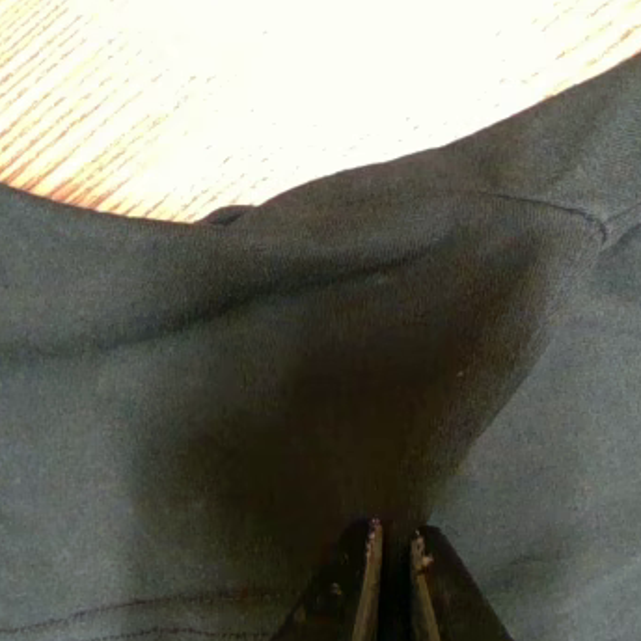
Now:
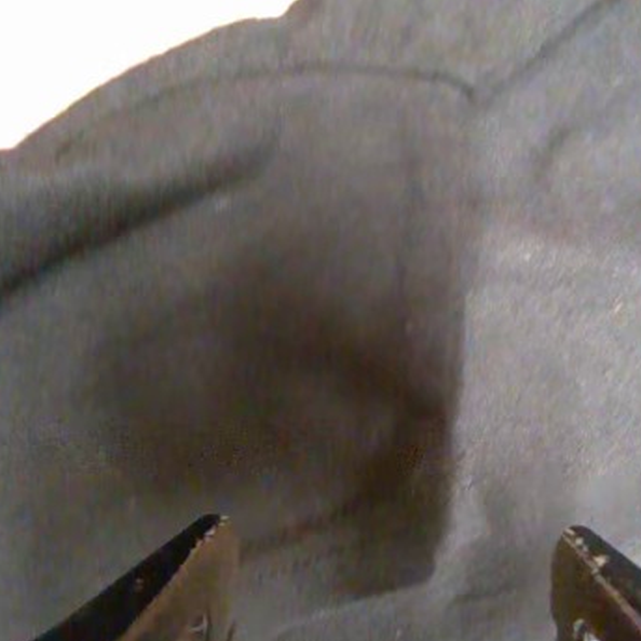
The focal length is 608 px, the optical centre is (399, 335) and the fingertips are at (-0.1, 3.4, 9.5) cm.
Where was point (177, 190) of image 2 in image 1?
[349, 266]
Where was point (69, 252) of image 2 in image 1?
[263, 296]
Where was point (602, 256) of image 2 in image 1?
out of view
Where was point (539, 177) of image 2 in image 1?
[619, 256]
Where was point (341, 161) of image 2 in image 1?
[476, 260]
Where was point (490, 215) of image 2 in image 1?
[579, 285]
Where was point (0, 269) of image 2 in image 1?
[216, 299]
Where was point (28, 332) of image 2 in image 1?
[225, 349]
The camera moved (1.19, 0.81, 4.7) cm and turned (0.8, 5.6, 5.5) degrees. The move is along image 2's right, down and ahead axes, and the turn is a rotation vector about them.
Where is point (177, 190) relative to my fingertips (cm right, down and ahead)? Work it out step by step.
Same point in image 1: (349, 266)
Lens distortion: small
Corrected for the turn = (349, 266) rotated by (-0.8, -5.6, -5.5) degrees = (283, 282)
Disparity in x = 283 − 177 = 106 px
Pixels from centre = 283 − 399 = -116 px
Depth = (focal length × move right − pixels from centre × move ahead) / disparity = (608 × 1.19 − (-116) × 4.7) / 106 = (723.52 − (-545.2)) / 106 = 1268.72 / 106 = 12.0 cm
Right of the camera = (x − centre x) × depth / focal length = (177 − 399) × 12.0 / 608 = -4.4 cm
Down from the camera = (y − centre y) × depth / focal length = (190 − 335) × 12.0 / 608 = -2.9 cm
Offset = (right, down, depth) − fingertips = (-4.4, -2.9, 12.0) − (-0.1, 3.4, 9.5) = (-4.3, -6.3, 2.5) cm
Is that point where the fingertips would close? no
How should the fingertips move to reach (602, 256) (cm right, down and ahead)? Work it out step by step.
Same point in image 1: out of view, so can't triangulate
Estimated depth ≈ 13.3 cm
Right of the camera = (x − centre x) × depth / focal length = (602 − 399) × 13.3 / 608 = 4.4 cm
Down from the camera = (y − centre y) × depth / focal length = (256 − 335) × 13.3 / 608 = -1.7 cm
Offset = (right, down, depth) − fingertips = (4.4, -1.7, 13.3) − (-0.1, 3.4, 9.5) = (4.5, -5.1, 3.8) cm
Is that point where the fingertips would close? no
